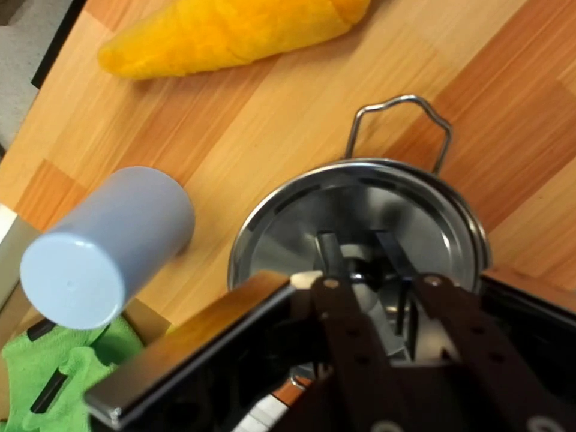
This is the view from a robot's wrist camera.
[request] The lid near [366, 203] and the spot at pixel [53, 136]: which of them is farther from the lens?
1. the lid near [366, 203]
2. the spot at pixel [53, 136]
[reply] 2
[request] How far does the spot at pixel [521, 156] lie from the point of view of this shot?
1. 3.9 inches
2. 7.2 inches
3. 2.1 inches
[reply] 2
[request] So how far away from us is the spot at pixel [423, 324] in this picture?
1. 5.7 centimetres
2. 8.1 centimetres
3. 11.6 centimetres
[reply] 3
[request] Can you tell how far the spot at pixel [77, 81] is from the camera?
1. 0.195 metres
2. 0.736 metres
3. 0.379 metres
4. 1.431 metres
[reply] 1
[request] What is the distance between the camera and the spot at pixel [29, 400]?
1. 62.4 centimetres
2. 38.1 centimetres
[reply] 2
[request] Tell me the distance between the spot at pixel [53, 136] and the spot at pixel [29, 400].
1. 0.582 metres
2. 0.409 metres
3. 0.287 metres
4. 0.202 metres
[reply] 3
